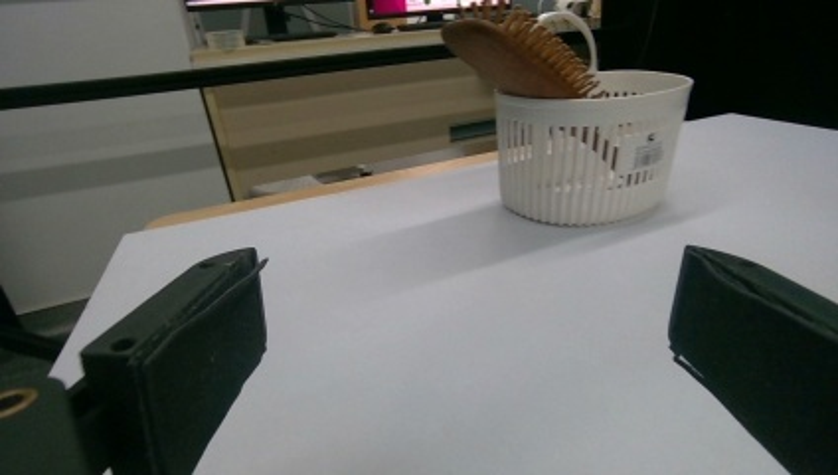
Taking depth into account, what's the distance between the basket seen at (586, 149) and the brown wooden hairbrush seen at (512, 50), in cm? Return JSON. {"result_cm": 9}
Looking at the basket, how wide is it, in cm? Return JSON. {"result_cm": 13}
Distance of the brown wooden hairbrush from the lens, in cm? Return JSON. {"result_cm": 27}
